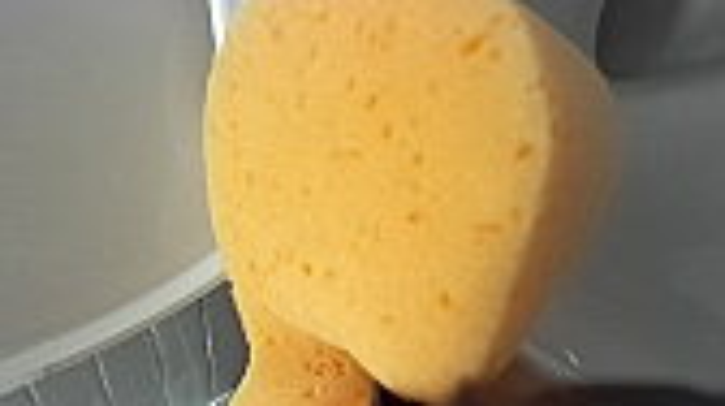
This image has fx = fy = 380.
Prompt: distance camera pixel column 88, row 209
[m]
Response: 0.213 m.

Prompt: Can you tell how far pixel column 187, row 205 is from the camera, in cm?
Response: 23.6 cm.

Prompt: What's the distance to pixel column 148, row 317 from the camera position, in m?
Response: 0.231 m.

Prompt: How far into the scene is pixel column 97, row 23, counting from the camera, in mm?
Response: 187 mm.

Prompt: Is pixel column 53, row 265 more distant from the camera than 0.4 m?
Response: No.

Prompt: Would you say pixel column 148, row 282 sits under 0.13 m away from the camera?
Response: No.

